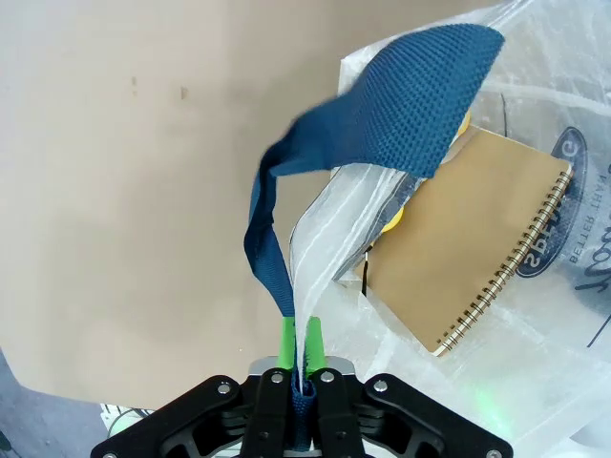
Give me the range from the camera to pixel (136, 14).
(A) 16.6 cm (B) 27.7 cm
B
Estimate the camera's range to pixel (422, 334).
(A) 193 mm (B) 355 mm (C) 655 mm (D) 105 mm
A
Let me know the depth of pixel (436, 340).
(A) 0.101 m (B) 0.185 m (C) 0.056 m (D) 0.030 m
B
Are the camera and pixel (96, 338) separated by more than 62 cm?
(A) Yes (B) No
B
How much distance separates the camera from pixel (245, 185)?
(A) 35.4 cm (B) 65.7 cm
A
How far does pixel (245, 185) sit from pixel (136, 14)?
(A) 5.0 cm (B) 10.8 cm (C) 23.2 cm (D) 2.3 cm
C
